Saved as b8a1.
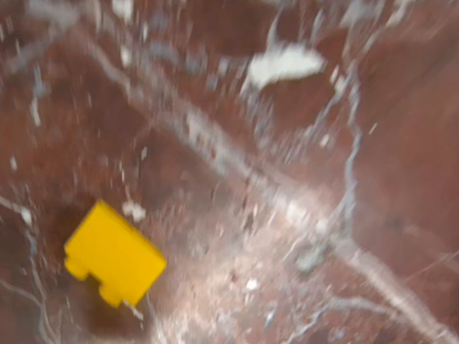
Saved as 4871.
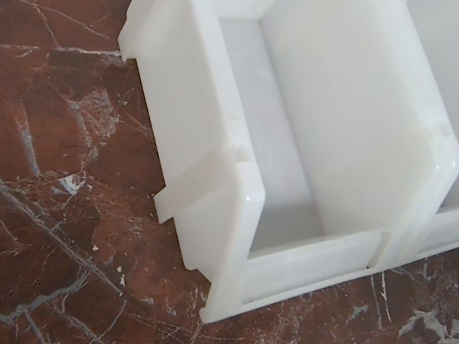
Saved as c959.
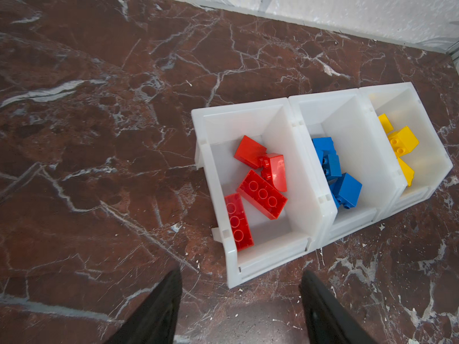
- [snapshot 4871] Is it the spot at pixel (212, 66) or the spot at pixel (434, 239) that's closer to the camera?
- the spot at pixel (212, 66)
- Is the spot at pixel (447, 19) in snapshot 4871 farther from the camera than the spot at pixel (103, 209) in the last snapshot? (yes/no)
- yes
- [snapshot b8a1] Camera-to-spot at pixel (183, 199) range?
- about 5.7 in
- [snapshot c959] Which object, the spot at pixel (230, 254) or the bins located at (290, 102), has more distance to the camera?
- the bins located at (290, 102)
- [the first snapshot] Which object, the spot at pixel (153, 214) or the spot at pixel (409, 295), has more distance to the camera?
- the spot at pixel (409, 295)
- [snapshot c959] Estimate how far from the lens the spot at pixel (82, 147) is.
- about 9.9 in
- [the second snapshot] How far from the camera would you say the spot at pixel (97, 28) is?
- about 9.4 in
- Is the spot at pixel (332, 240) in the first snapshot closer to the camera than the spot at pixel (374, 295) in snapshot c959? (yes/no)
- yes
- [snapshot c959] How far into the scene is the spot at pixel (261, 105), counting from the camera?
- about 8.9 in
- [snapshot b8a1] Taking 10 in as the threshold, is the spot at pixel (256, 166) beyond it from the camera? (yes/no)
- no
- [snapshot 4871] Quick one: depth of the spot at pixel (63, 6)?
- about 9.1 in
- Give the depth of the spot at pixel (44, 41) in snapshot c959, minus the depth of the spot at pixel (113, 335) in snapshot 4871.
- 3.5 in
